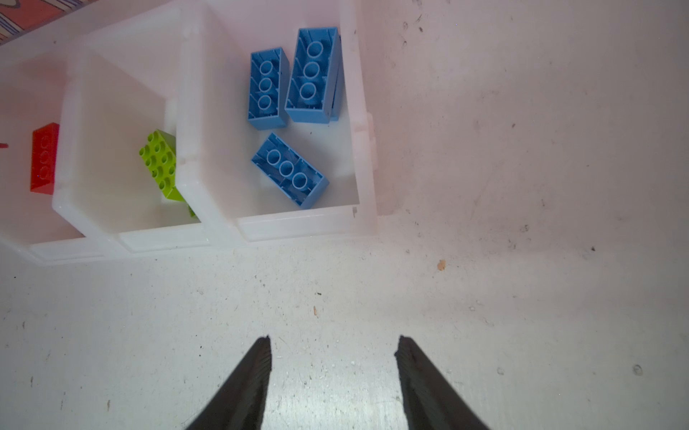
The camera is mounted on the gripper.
Prompt: To keep the lime green lego at <159, 157> in the shot while discarding one half, right or left, which half goes?
Response: right

Prompt: For the lime green lego at <159, 157> to be kept by the crop, which half of the frame should be trimmed off, left or right?
Response: right

Prompt: A scanner reads this picture one horizontal line at a time, beginning with the top line. Which of the lime green lego at <159, 157> or the blue brick at <319, 48> does it reach first?
Response: the blue brick

